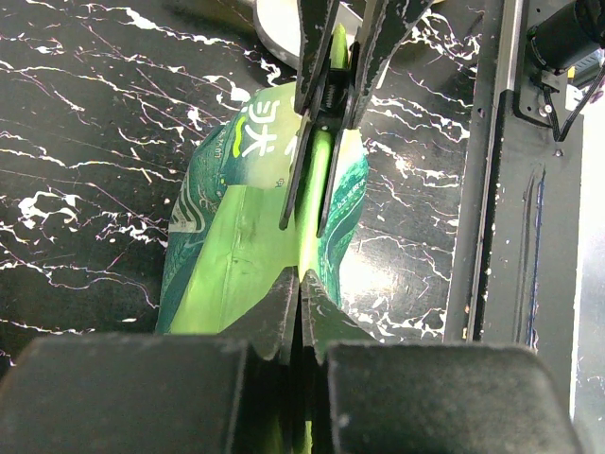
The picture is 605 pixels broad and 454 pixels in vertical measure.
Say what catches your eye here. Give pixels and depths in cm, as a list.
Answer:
- black clip (293, 180): 14.3 cm
- green pouch (236, 246): 17.7 cm

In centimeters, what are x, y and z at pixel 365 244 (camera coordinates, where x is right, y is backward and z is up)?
(6.0, -36.1, -1.4)

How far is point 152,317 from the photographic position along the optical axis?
0.300 meters

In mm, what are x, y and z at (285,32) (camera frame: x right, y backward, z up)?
(-17, -340, 183)

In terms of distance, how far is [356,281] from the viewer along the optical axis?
35.3 centimetres

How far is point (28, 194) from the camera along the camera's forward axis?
0.948 ft

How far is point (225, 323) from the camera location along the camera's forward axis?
17.1 centimetres

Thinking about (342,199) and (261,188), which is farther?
(342,199)

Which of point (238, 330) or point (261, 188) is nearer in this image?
point (238, 330)

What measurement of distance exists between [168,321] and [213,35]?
0.899ft

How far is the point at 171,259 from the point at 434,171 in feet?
0.936

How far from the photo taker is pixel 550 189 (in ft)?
1.420

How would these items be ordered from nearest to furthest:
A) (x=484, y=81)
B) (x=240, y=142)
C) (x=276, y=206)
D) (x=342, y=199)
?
(x=276, y=206) → (x=240, y=142) → (x=342, y=199) → (x=484, y=81)

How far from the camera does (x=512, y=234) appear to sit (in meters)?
0.410

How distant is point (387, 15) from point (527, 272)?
391 millimetres

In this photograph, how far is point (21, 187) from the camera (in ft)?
0.945

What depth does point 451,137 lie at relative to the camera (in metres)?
0.409

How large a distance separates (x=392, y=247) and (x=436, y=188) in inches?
3.33
